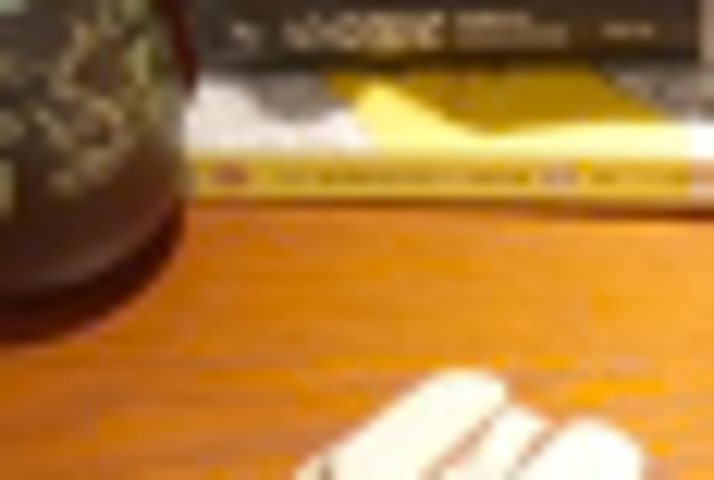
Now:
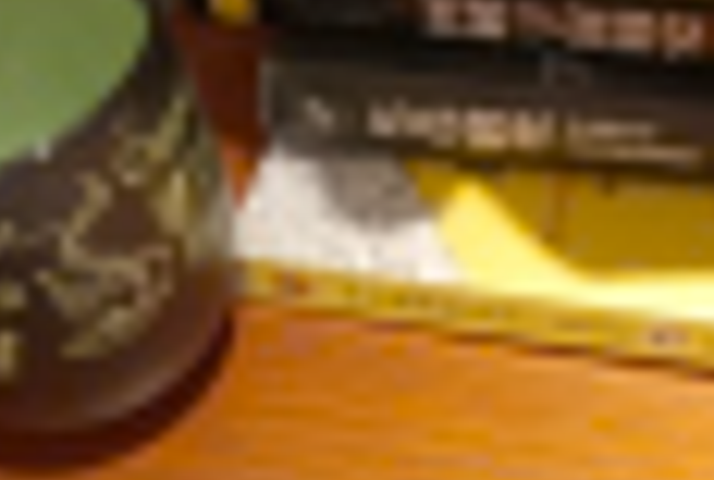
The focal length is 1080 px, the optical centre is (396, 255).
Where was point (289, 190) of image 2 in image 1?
[222, 101]
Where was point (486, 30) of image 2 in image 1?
out of view
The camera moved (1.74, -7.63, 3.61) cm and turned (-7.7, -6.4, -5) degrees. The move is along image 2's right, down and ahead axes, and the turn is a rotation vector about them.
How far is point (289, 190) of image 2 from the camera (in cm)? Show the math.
In image 1: (222, 101)
Lens distortion: small
Without the rotation = (222, 101) rotated by (7.7, 6.4, 5) degrees = (362, -58)
Parallax in y = -58 - 190 = -248 px
Pixels from centre = -58 - 255 = -313 px
Depth = (focal length * move down - pixels from centre * move ahead) / parallax = (1080 * (-7.63) - (-313) * 3.61) / (-248) = (-8240.4 - (-1129.93)) / (-248) = -7110.47 / (-248) = 28.7 cm
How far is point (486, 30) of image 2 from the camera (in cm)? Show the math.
In image 1: out of view, so can't triangulate
Depth ≈ 27.1 cm
